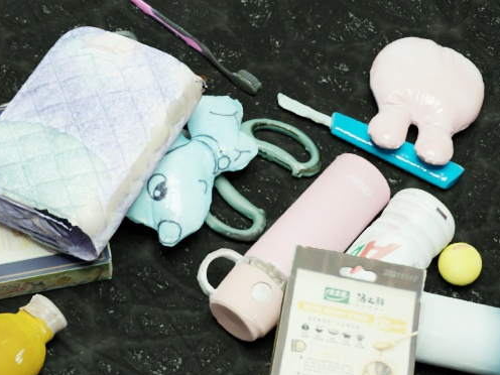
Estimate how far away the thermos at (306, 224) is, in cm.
84.3
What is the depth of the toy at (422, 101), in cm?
94.4
